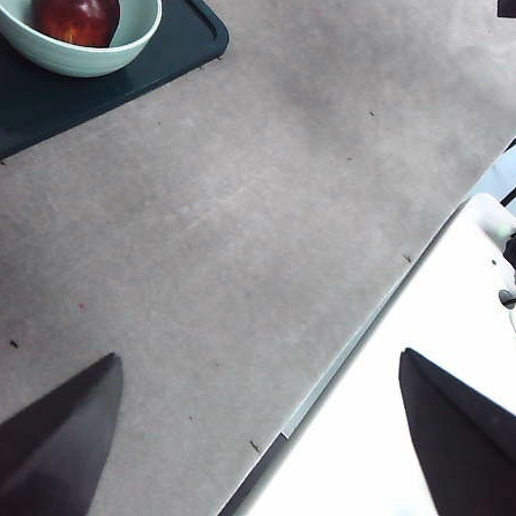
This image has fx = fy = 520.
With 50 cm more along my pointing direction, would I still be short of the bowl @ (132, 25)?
no
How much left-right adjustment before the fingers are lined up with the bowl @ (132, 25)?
10.2 cm to the left, roughly.
